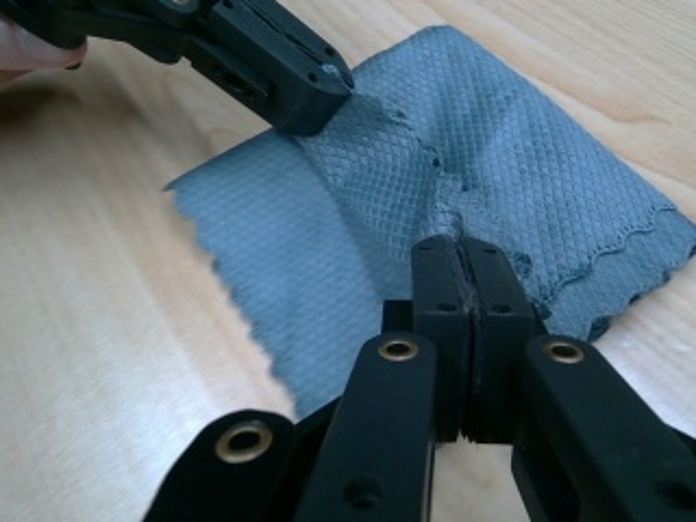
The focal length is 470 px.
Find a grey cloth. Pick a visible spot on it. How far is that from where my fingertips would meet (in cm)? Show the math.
Where the fingertips would meet: pixel (452, 288), depth ≈ 11.2 cm
Grey cloth: pixel (449, 153), depth ≈ 13.4 cm
Ahead = object depth - fingertip depth = 13.4 - 11.2 = 2.2 cm
Right of the fingertips ≈ 0.1 cm
Down from the fingertips ≈ -3.7 cm
Total distance = sqrt(ahead^2 + right^2 + down^2) = sqrt(2.2^2 + 0.1^2 + (-3.7)^2) = 4.3 cm
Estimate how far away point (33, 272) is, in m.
0.151
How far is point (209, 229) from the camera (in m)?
0.136
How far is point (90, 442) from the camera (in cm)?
12.3
